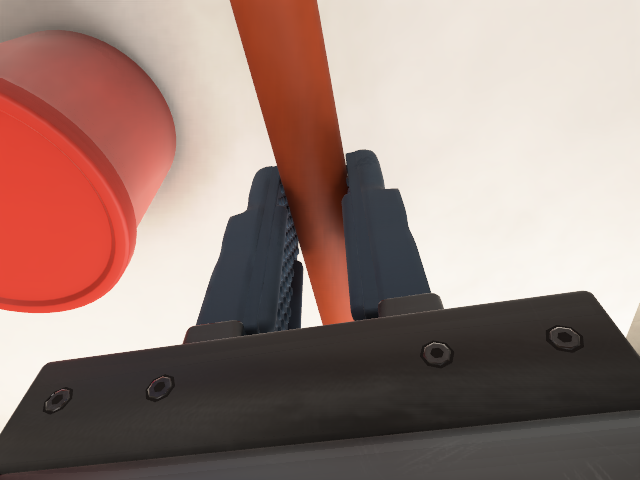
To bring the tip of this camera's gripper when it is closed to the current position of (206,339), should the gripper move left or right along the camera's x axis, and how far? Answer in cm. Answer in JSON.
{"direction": "left", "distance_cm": 2.3}

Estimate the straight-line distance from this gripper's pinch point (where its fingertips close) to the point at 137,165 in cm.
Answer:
8.1

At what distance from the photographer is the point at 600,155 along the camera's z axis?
0.767ft

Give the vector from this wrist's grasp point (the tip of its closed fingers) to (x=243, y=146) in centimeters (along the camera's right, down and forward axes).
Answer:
(-4.3, -3.5, 7.8)

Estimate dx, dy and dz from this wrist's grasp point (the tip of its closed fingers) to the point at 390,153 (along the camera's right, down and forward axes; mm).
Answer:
(40, -31, 80)

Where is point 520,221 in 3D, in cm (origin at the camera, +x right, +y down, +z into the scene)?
(12.7, -1.2, 26.1)

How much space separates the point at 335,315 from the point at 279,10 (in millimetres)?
107

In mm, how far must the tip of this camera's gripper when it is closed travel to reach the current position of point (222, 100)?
98

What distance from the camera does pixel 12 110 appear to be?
12.7cm

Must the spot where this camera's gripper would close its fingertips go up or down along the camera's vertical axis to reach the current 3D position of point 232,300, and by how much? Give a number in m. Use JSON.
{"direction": "down", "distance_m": 0.031}

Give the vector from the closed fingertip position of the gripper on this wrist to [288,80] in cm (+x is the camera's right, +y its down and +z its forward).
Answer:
(-0.9, -2.4, -4.5)

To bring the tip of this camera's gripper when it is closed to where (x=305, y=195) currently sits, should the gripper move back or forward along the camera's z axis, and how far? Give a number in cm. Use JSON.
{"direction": "back", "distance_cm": 2.3}

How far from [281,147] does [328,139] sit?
0.014m

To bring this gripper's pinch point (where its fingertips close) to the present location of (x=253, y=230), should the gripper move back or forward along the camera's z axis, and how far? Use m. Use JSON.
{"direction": "back", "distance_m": 0.039}

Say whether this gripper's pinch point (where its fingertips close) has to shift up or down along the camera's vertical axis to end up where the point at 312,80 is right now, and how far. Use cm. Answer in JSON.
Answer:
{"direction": "up", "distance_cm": 2.5}

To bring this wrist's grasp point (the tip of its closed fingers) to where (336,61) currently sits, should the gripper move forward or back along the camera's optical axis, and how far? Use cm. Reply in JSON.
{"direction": "forward", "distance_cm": 5.1}

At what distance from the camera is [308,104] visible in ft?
0.369

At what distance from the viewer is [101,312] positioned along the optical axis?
311 millimetres

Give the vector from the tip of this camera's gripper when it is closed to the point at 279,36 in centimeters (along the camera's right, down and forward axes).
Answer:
(-1.0, -3.2, -5.1)
